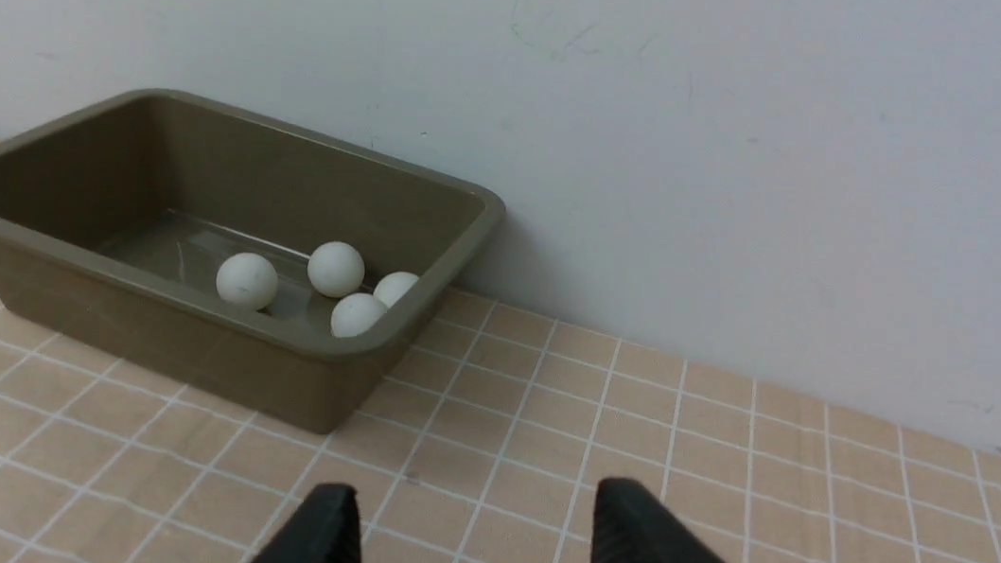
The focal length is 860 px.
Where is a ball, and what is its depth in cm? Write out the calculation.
Location: (333, 266)
Edge pixels: (316, 289), (355, 250)
Apparent span = √((355 − 316)² + (289 − 250)²) = 55 px
Real span ≈ 3.9 cm
Distance from the camera = focal length × real span / apparent span = 860 × 3.9 / 55 = 61.0 cm
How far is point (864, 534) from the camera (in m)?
0.492
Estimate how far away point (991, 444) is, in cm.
57.1
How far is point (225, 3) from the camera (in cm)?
60.6
